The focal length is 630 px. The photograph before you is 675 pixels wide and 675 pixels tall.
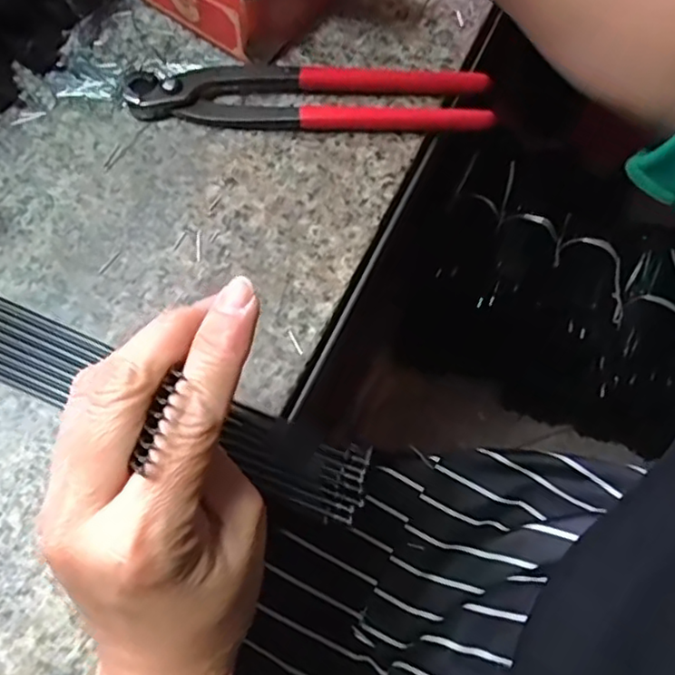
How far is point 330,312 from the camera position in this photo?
30.9cm

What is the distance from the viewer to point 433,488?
17.75 inches

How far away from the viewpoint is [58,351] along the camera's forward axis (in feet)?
0.96

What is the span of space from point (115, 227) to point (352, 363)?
77.0cm

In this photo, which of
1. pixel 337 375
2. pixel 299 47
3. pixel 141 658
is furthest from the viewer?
pixel 337 375

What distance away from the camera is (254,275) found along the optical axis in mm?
315

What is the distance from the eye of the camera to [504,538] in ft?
1.31

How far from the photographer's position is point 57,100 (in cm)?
34.2

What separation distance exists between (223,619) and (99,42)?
320mm

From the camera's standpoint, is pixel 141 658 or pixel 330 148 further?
pixel 330 148

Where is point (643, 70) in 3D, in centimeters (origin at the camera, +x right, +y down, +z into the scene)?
(14.0, -12.2, 28.6)

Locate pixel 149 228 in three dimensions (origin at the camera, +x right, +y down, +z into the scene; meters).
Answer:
(-0.096, -0.056, 0.319)

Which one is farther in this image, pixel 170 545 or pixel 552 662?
pixel 552 662

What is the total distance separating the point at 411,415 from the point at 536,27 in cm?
83.6

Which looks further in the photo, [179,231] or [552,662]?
[179,231]

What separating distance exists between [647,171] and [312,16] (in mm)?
209

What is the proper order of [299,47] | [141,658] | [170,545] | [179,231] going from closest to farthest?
[170,545] → [141,658] → [179,231] → [299,47]

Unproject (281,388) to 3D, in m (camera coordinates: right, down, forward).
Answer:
(-0.026, 0.024, 0.294)

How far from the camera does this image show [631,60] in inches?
11.28

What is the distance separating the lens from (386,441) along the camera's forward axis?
1.09 meters

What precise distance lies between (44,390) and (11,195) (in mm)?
108

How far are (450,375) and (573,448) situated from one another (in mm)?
253

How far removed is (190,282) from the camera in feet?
1.02
